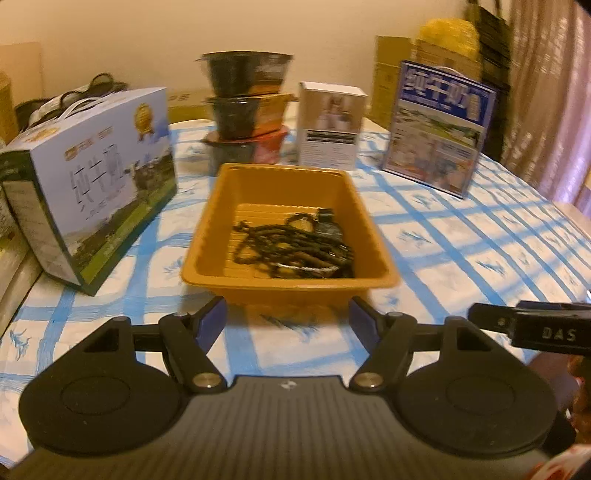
The surface at (204, 133) appears at a camera distance of 765 mm.
With the surface at (127, 189) set to zero depth, the surface at (424, 148) sits at 226 mm.
The camera sees the orange tray at (207, 236) at a depth of 298 mm.
The camera sees the surface at (460, 70) at a depth of 802 mm.
The camera's distance to the surface at (156, 145) is greater than its distance to the surface at (253, 281) by 142 mm.
